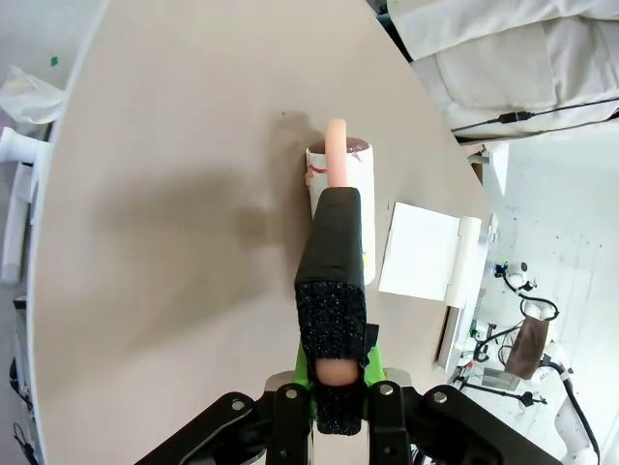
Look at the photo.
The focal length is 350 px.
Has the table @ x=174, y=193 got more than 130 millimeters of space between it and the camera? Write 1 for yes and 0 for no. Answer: 1
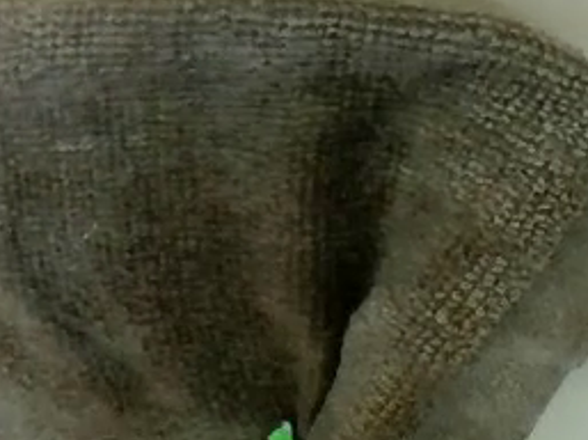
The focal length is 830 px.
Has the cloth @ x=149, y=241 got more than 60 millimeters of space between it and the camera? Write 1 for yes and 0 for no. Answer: 1
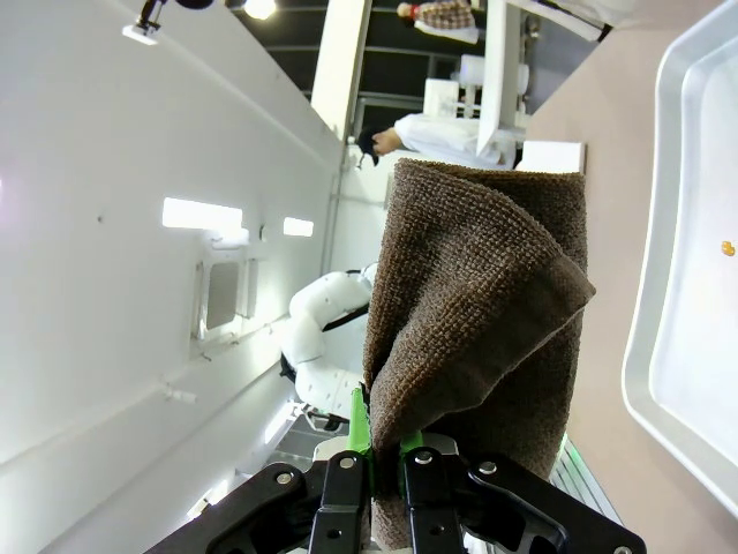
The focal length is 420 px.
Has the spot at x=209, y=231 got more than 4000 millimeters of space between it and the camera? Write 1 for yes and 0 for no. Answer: 0
